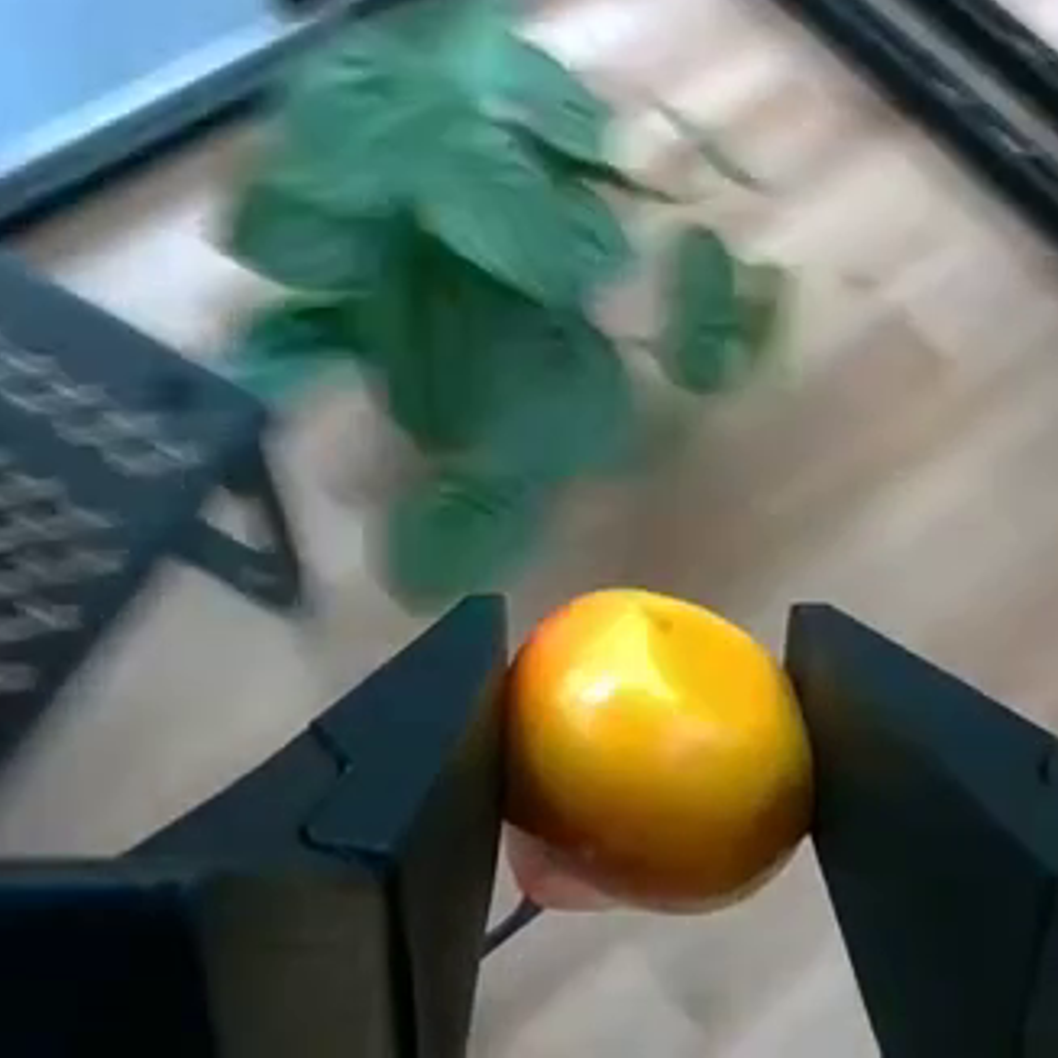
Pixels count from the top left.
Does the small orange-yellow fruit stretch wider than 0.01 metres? yep
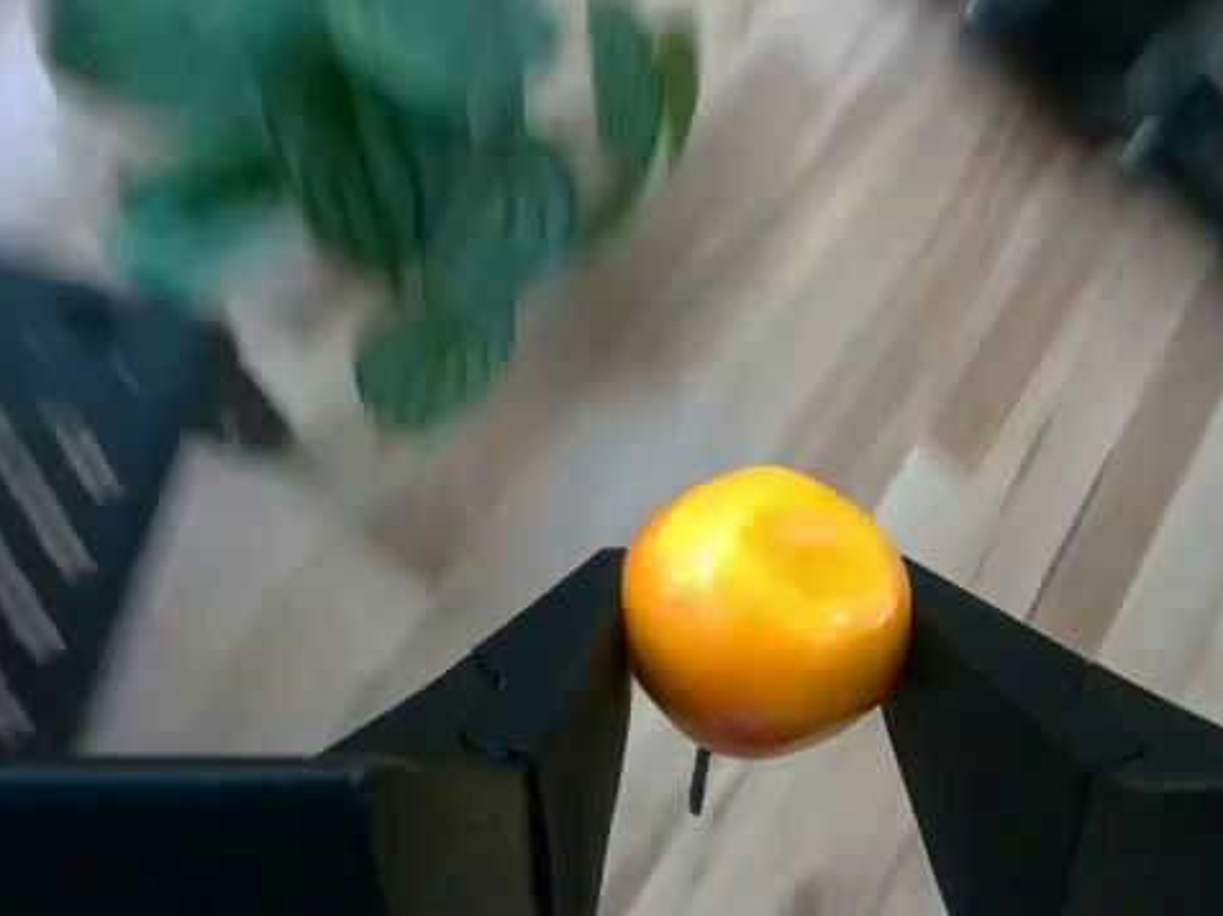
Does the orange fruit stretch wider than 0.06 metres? nope
